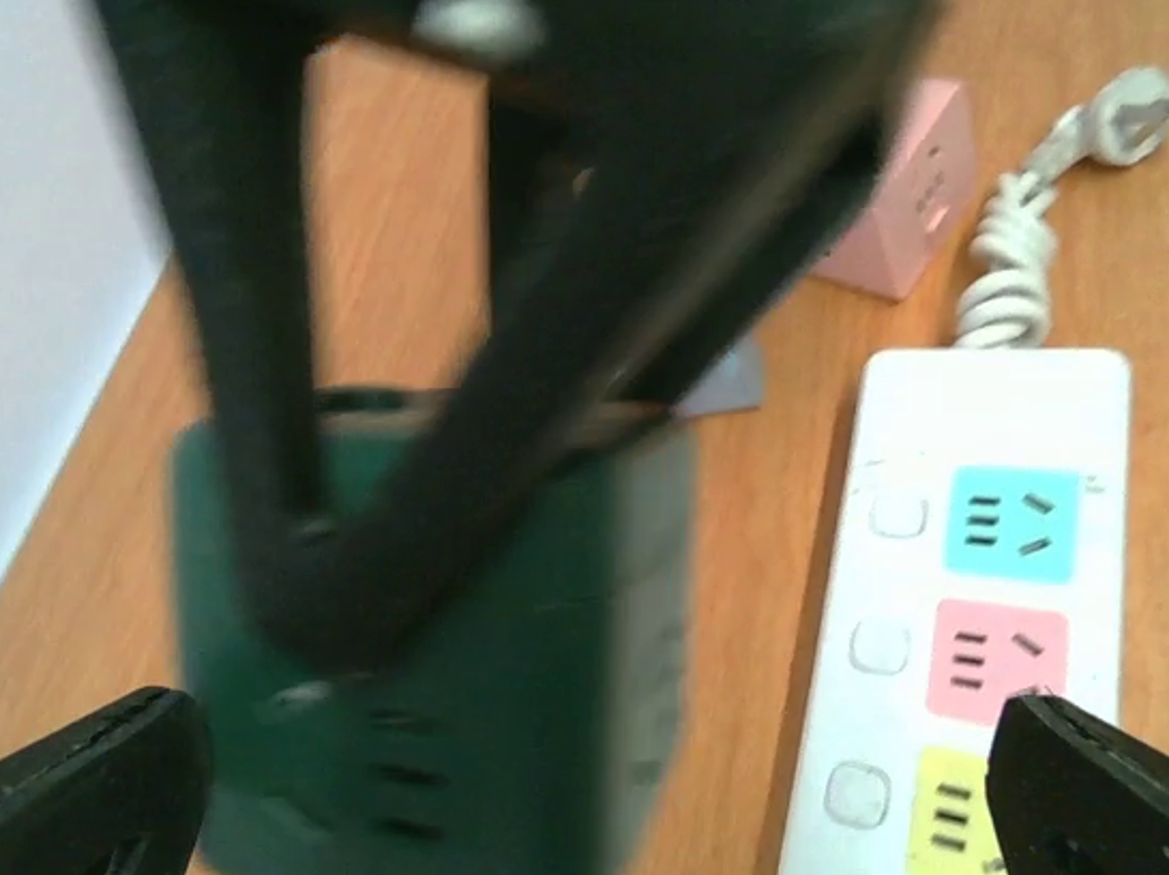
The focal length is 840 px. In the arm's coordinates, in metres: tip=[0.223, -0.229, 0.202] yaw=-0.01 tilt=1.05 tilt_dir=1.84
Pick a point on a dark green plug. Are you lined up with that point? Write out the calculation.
Dark green plug: pixel (462, 792)
Where the gripper would land if lowered vertically: (597, 739)
Gap right in the image ~ -0.010 m
Gap up in the image ~ -0.007 m
Image right, in the arm's axes = (cos(yaw), sin(yaw)) = (cos(-0.01), sin(-0.01)) = (1.000, -0.010)
Image up, in the arm's axes = (-sin(yaw), cos(yaw)) = (0.010, 1.000)
Move = gap right * image right + gap up * image up = -0.010 * (1.000, -0.010) + (-0.007) * (0.010, 1.000) = (-0.010, -0.007) m
Target = tip + move = (0.223, -0.229) + (-0.010, -0.007) = (0.213, -0.236) m
Length of the move = sqrt((-0.010)**2 + (-0.007)**2) = 0.012 m
Lined up (within 0.02 m)? 0.012 < 0.02, so yes
